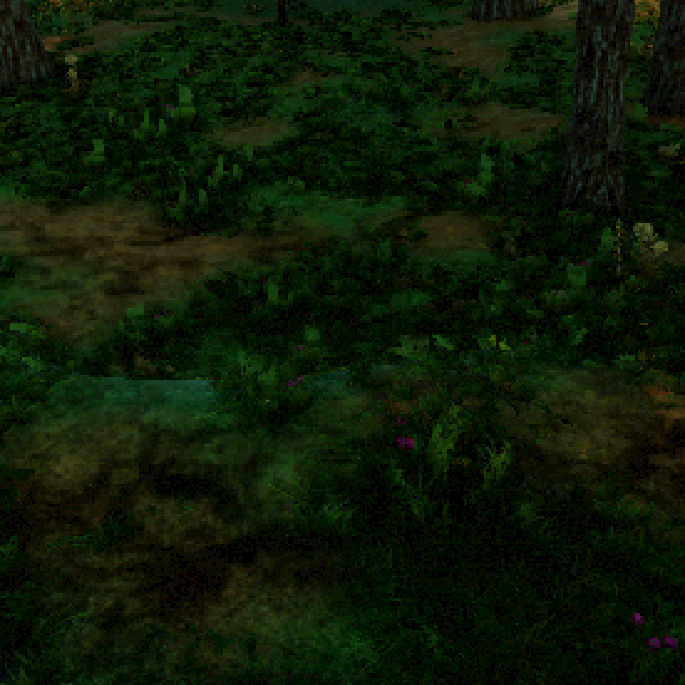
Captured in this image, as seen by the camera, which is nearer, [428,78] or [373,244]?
[373,244]

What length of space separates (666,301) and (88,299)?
6.35m

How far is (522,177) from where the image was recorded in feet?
37.4

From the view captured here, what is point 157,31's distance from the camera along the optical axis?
17.3m

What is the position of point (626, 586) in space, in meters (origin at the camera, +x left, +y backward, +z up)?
(-1.27, -3.51, -1.11)

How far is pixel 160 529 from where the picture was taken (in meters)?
4.00

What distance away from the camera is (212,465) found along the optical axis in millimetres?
4344

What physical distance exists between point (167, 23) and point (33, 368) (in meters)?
14.7

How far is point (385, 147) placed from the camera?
1262 centimetres

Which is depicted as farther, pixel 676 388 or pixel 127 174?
pixel 127 174

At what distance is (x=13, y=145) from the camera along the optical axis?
1344 centimetres

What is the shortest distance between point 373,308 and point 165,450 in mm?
4349

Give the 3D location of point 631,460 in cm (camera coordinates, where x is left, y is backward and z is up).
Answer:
(-159, -440, -67)

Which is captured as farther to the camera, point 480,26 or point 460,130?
point 480,26

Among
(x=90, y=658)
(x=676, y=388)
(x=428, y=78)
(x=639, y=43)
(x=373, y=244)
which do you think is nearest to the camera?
(x=90, y=658)

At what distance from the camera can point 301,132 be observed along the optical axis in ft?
43.3

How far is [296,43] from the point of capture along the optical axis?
1794 cm

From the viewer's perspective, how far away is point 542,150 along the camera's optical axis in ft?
38.4

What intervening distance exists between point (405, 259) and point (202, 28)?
9.79 meters

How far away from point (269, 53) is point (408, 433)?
13.3 m

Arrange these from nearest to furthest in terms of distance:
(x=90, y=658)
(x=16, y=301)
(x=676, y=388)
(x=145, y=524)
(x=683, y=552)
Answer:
(x=90, y=658)
(x=683, y=552)
(x=145, y=524)
(x=676, y=388)
(x=16, y=301)

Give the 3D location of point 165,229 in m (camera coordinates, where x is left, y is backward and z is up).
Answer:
(2.46, -11.09, 1.51)

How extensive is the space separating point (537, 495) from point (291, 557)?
126 cm
